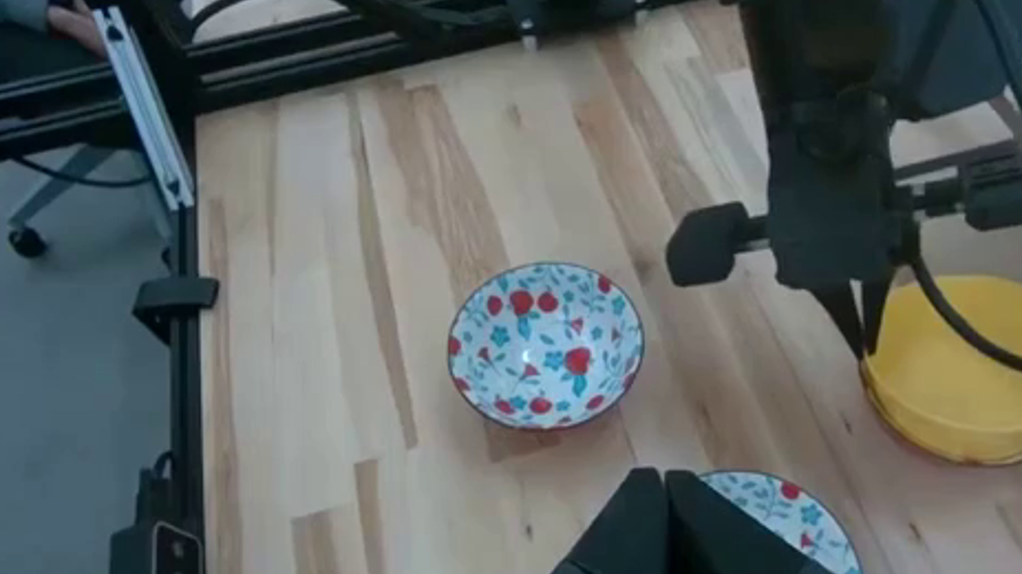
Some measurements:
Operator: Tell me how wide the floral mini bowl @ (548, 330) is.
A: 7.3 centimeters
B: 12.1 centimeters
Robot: B
